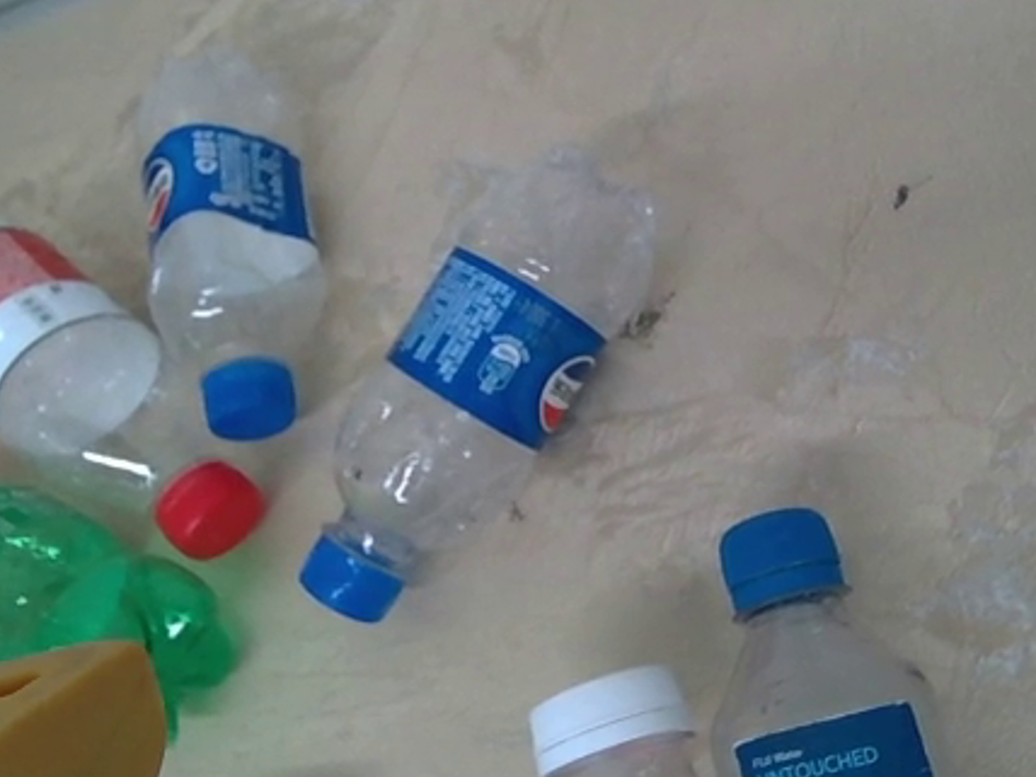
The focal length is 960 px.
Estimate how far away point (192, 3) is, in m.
0.478
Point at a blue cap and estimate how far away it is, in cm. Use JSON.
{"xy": [775, 555], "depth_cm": 24.0}
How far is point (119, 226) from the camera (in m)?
0.433
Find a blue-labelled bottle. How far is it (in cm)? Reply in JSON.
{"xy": [831, 768], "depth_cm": 20.2}
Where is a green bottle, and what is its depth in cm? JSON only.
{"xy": [1, 574], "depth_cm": 30.2}
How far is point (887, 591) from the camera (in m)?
0.266
